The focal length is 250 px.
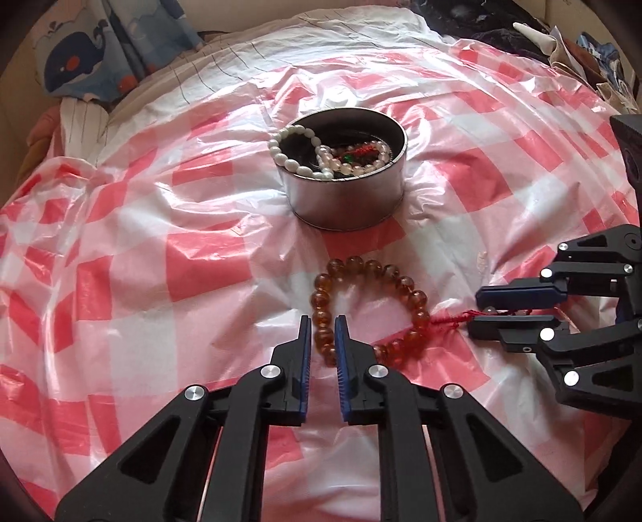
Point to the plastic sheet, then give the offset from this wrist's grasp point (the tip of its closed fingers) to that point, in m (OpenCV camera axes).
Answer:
(161,257), offset (-0.109, -0.038, 0.016)

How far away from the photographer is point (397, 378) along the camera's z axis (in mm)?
73

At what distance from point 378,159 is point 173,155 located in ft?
0.72

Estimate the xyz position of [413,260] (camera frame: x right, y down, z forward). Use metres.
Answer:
(0.060, -0.001, 0.148)

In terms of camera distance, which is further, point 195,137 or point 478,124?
point 195,137

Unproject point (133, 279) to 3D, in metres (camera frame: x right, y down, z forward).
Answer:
(-0.134, 0.013, 0.142)

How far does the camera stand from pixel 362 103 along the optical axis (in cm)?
23.8

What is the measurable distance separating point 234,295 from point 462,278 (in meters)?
0.14

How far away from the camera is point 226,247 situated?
0.504 ft

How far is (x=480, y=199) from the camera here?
15.8cm

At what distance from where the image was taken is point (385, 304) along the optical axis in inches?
5.46

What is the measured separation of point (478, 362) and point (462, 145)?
0.600 ft

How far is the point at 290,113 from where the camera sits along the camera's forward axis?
0.25 meters

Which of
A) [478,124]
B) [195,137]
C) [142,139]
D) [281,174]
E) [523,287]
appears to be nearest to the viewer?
[523,287]

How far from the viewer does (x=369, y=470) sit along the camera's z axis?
8.7cm

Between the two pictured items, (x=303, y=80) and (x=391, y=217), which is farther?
(x=303, y=80)

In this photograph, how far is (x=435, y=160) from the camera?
0.18m

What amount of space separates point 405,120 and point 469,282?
177 mm

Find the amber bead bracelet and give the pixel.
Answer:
[367,305]
